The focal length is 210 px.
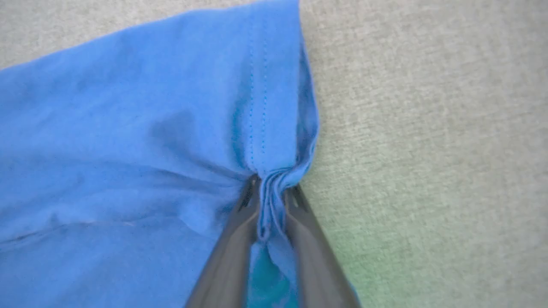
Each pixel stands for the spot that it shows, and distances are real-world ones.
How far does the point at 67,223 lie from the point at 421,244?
16.0cm

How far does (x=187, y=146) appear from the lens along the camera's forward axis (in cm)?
9.2

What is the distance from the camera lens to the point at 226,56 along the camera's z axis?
0.279ft

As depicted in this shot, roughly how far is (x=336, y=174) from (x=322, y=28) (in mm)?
67

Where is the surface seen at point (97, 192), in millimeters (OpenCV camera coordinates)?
(-80, 18, 94)

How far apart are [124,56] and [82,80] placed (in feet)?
0.078

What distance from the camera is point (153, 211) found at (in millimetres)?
94

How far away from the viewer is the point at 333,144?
93 mm

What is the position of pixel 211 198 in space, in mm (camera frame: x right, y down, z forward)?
(-26, 19, 90)

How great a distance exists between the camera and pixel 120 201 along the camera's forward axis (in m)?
0.092

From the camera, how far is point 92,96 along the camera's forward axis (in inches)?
3.83

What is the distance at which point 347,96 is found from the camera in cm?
9.3

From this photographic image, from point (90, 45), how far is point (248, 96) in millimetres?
80

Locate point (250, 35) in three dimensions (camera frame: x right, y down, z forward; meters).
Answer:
(-0.009, -0.047, 0.084)

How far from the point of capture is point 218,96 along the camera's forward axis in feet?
0.283

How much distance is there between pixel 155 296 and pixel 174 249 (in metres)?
0.023

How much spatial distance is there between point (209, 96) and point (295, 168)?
0.047 meters

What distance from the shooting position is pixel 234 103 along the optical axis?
0.284 ft
